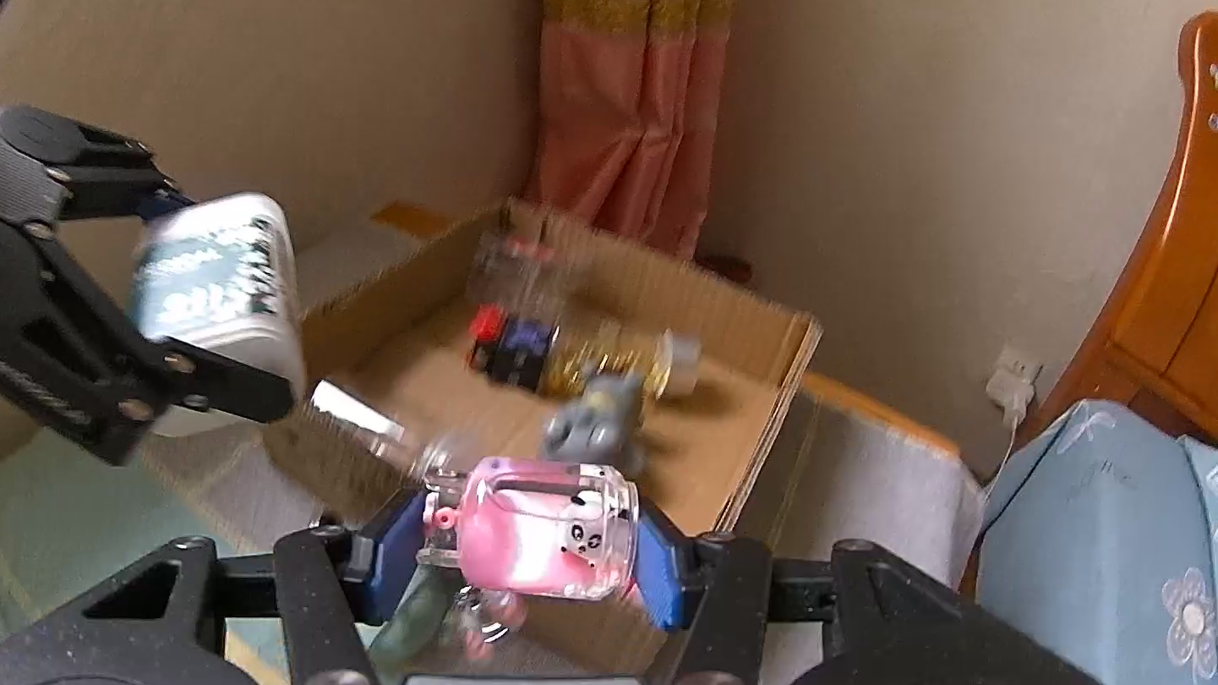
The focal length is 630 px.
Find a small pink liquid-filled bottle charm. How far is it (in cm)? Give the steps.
Position in the image: (530, 525)
Opposite edges: (523, 592), (536, 460)
Apparent span = sqrt((536 - 523)^2 + (592 - 460)^2) = 133 px
True span: about 2.8 cm
Depth = focal length * true span / apparent span = 630 * 2.8 / 133 = 13.3 cm
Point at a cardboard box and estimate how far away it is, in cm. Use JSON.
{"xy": [394, 338], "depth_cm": 41.8}
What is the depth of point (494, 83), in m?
0.745
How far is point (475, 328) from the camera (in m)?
0.388
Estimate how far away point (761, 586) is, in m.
0.077
